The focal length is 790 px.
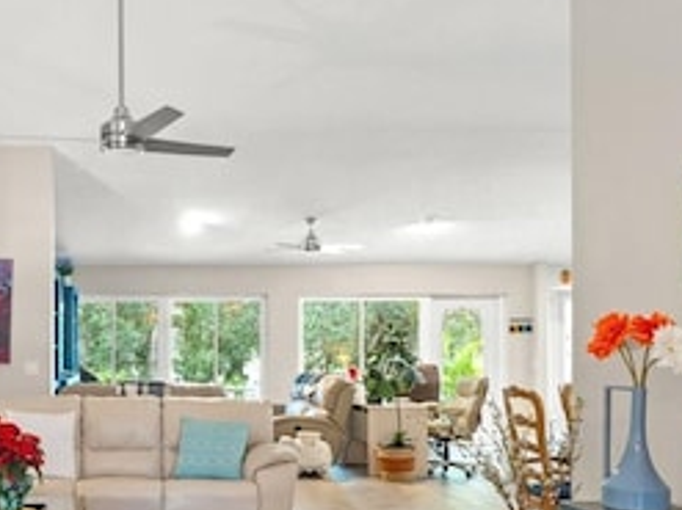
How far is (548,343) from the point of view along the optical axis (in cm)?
1174

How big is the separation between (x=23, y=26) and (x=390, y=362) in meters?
5.85

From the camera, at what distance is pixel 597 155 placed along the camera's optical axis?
360 centimetres

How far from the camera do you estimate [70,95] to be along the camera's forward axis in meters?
5.87

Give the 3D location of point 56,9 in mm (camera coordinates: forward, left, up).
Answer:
(4952, 1812, 1551)

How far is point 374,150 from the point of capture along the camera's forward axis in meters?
7.38

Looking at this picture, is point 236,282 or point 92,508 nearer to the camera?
point 92,508

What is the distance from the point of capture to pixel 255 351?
11181 mm

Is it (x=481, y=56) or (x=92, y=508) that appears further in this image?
(x=481, y=56)

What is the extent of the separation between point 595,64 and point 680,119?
22.3 inches

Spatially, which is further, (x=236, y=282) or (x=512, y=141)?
(x=236, y=282)

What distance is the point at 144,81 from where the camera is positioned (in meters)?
5.76

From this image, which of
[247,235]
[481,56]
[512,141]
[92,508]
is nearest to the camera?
[92,508]

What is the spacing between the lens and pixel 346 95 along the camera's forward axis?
6301mm

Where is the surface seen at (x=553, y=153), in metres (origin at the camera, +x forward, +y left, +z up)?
(7.70, -1.72, 0.82)

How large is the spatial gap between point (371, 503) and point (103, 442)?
2.51m

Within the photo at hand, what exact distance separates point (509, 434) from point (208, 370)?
8.11 m

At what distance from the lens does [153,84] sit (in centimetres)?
581

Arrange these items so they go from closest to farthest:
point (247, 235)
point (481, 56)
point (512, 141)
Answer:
point (481, 56)
point (512, 141)
point (247, 235)

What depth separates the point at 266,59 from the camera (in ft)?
18.8

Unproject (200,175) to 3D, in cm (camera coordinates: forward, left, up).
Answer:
(761, 138, 75)

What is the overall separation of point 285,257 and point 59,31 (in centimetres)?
597

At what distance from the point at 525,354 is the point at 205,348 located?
444 cm
